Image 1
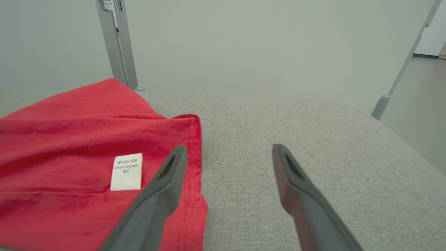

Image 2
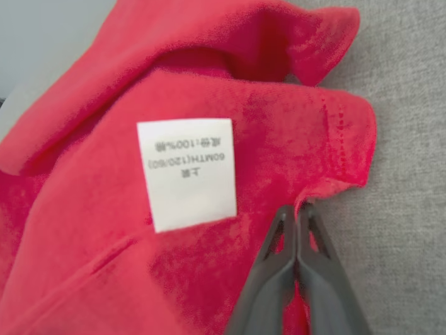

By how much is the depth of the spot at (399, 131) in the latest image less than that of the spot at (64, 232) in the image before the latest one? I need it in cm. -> 5 centimeters.
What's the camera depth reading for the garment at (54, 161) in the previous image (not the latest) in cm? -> 19 centimeters.
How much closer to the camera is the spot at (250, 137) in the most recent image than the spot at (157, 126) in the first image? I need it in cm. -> 12 centimeters.
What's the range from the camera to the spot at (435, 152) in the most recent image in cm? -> 9 centimeters.
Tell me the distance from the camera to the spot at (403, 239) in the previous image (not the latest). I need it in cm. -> 19 centimeters.
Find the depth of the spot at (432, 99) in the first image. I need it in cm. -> 192 centimeters.
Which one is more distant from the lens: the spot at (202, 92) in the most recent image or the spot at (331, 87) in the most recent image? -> The spot at (331, 87) in the most recent image.
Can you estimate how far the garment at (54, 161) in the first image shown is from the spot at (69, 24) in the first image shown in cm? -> 61 centimeters.
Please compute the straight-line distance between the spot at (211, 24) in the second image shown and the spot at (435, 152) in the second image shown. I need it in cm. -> 8 centimeters.
